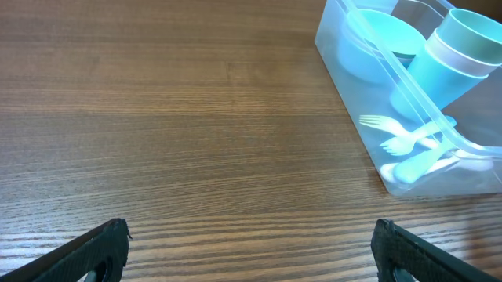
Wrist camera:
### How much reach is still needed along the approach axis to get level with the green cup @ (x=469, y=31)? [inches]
8.0 in from the fingertips.

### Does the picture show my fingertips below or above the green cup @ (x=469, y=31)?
The fingertips appear below the green cup @ (x=469, y=31) in the picture.

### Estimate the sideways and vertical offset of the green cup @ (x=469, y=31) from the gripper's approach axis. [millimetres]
It's 216 mm right and 60 mm up.

